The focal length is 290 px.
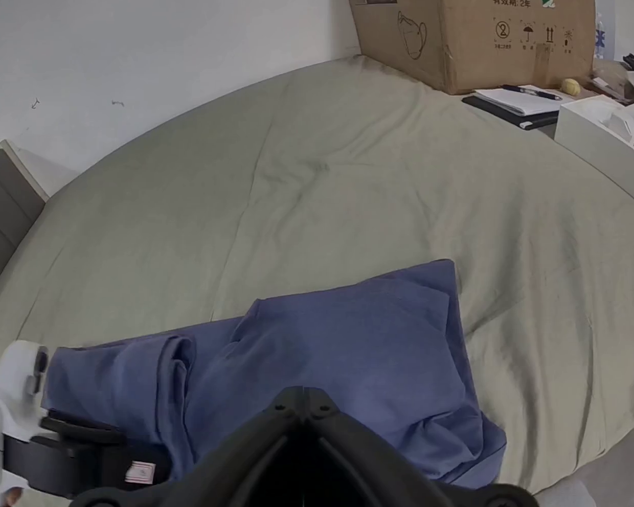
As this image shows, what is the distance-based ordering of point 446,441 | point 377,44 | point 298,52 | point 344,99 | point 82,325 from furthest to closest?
1. point 298,52
2. point 377,44
3. point 344,99
4. point 82,325
5. point 446,441

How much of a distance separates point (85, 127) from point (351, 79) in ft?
3.43

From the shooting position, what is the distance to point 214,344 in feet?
0.78

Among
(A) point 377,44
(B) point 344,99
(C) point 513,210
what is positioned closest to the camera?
(C) point 513,210

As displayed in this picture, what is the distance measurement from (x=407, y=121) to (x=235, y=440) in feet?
1.67

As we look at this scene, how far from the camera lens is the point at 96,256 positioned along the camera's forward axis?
423 mm

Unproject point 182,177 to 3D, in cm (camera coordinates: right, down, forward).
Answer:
(-26.2, -15.3, 52.0)

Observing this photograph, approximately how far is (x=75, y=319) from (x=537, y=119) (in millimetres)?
819

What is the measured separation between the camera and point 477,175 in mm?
328

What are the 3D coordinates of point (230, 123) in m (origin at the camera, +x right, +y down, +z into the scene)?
(-0.212, -0.327, 0.664)

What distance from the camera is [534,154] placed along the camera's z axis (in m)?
0.34

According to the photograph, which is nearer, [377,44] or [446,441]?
[446,441]

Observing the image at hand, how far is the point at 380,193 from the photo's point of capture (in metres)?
0.34

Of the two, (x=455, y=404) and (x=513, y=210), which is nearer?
(x=455, y=404)

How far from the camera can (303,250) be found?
1.013 feet

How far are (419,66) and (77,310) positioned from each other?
0.86 metres

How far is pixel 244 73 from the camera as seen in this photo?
926 mm

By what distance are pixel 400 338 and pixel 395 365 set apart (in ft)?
0.06

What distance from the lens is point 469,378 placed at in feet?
0.56

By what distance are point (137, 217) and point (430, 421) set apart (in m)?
0.54

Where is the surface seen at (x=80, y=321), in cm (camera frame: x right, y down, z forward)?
(-34.4, 9.6, 32.2)

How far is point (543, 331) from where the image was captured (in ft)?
0.61

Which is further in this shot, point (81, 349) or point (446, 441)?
point (81, 349)
